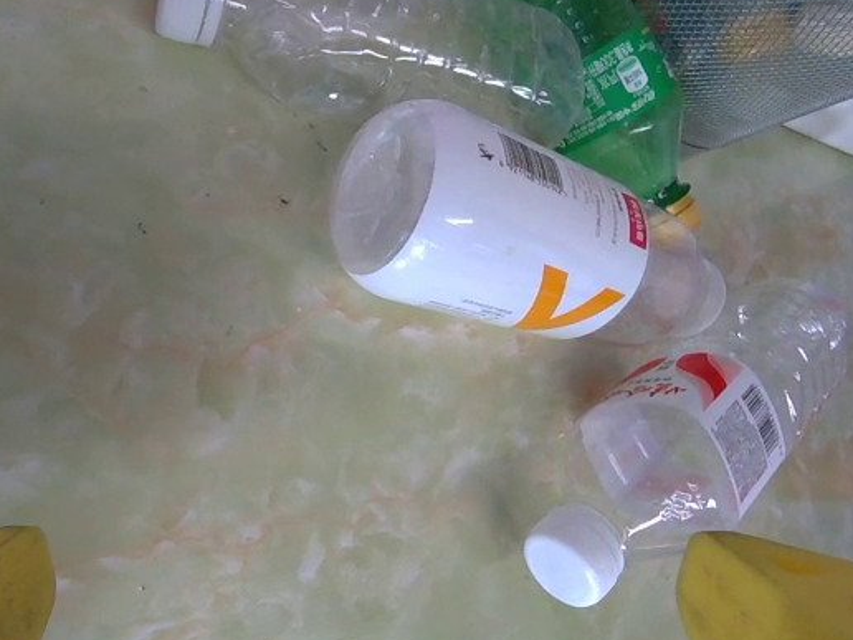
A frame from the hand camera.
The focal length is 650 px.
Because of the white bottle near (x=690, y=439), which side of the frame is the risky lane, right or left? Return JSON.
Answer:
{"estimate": "right"}
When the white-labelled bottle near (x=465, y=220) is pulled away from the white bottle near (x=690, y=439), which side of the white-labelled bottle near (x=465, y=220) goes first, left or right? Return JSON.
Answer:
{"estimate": "left"}
